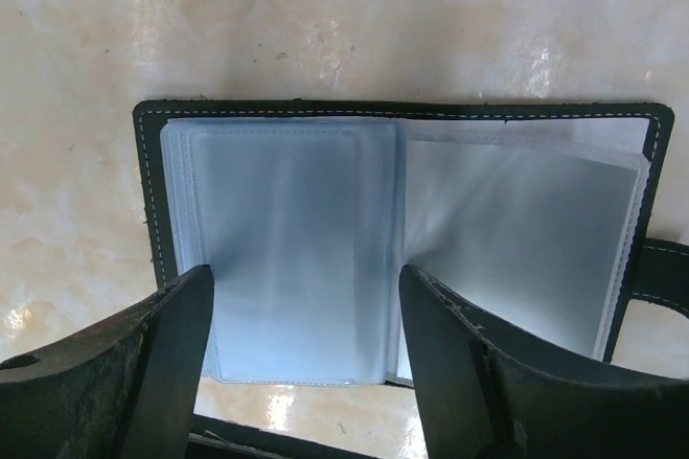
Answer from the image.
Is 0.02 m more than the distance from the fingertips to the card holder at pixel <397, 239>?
nope

